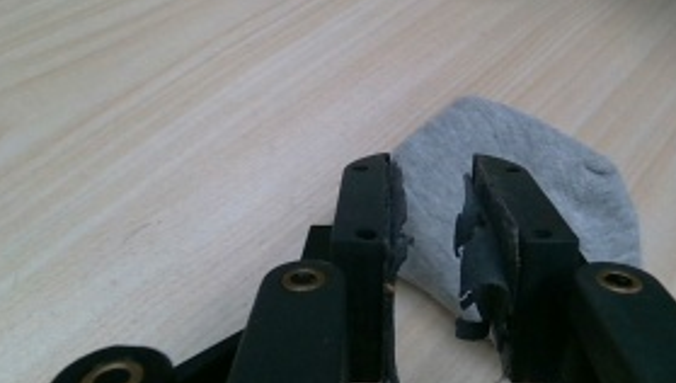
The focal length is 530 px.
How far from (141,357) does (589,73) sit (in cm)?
20.4

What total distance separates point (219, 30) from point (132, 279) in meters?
0.10

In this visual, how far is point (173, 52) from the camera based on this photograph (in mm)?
198

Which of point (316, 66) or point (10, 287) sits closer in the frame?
point (10, 287)

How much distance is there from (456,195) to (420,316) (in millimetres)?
37

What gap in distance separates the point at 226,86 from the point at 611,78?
0.15 metres

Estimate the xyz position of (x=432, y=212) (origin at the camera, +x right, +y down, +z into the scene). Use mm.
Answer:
(25, 5, 138)

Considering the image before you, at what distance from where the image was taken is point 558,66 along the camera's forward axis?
207 mm

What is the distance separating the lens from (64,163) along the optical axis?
0.17m

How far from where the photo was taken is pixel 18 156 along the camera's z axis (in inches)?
6.74

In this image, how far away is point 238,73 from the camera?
194 millimetres

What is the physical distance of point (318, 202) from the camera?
0.17 metres

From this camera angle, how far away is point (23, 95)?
183mm

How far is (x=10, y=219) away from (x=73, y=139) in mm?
31

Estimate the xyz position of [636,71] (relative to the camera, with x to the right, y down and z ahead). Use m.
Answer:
(0.126, -0.051, 0.210)

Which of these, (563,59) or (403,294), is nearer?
(403,294)

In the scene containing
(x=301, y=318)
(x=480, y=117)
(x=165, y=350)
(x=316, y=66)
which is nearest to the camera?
(x=301, y=318)

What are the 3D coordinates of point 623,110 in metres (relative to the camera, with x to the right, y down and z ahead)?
(0.114, -0.032, 0.198)

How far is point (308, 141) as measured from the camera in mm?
181

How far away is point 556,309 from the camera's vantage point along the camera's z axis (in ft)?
0.24

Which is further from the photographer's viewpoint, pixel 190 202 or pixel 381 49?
pixel 381 49

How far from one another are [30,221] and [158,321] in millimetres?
50

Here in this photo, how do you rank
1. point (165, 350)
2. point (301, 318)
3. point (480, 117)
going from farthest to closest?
1. point (480, 117)
2. point (165, 350)
3. point (301, 318)
